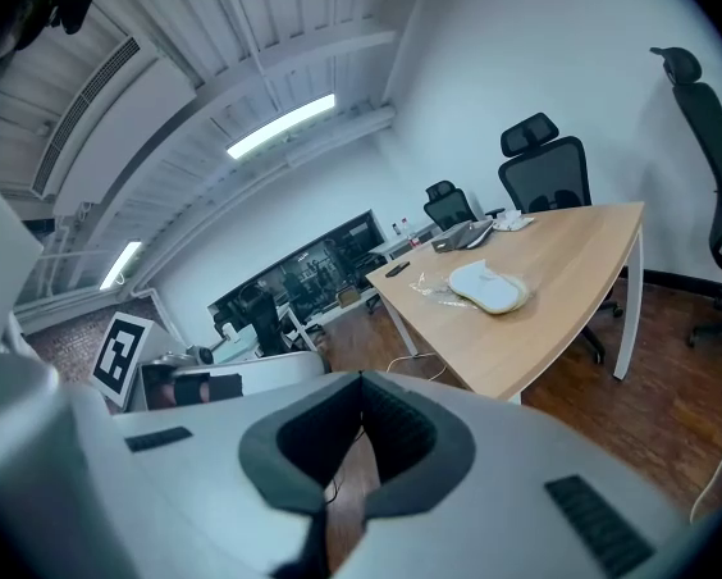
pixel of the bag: [430, 288]
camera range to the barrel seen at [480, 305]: Not in view.
